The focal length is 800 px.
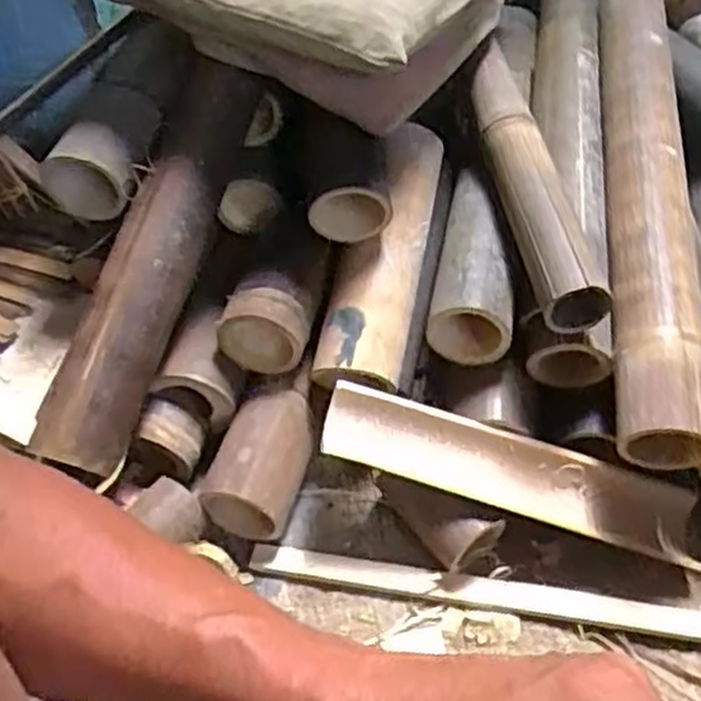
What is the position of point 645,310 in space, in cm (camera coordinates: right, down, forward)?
(22.7, -3.2, 61.3)

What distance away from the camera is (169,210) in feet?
2.04

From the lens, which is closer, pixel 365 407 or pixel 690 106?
pixel 365 407

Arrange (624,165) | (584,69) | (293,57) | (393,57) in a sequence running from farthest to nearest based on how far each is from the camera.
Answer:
(584,69), (624,165), (293,57), (393,57)

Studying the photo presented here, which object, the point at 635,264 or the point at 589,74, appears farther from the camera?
the point at 589,74

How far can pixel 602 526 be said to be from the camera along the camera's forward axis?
0.63 meters

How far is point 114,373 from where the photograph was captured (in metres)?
0.59

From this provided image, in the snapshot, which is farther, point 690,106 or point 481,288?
point 690,106

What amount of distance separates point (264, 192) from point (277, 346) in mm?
167

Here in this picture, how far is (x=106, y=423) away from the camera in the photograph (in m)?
0.59

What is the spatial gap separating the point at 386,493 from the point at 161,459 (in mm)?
186

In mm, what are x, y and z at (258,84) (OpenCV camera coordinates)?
(-78, -225, 656)

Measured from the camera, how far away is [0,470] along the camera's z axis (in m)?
0.35

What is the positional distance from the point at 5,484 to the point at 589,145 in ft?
1.95

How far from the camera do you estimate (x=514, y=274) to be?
63.3 cm

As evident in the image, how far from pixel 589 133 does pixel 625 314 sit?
0.683 ft

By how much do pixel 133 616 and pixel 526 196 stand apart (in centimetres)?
46.9

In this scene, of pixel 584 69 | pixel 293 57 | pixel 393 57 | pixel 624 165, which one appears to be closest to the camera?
pixel 393 57

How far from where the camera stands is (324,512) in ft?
2.19

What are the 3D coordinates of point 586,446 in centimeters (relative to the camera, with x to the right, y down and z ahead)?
(19.1, 7.6, 65.4)

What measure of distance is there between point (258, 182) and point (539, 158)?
0.26 metres

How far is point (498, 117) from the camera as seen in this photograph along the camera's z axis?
2.292 feet

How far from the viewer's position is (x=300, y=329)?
65.4cm
